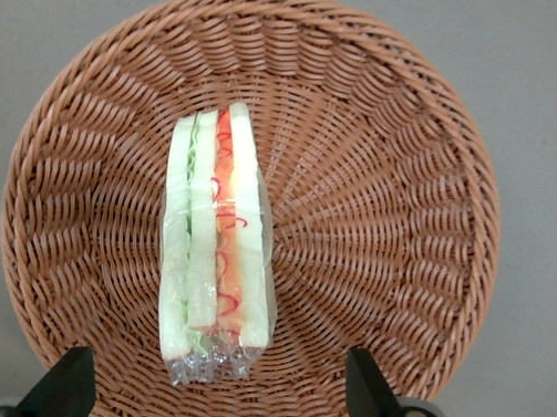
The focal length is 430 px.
Of the surface at (35,93) and the surface at (219,8), the more distant from the viewpoint is the surface at (35,93).
Seen from the camera, the surface at (432,216) lies at a depth of 0.279 m.
The camera is separated from the surface at (150,198) by 0.285 m.
Measured point to point, the surface at (265,209) and the surface at (370,91) are 0.100 m apart.
The surface at (265,209) lies at roughly 0.235 m from the camera.
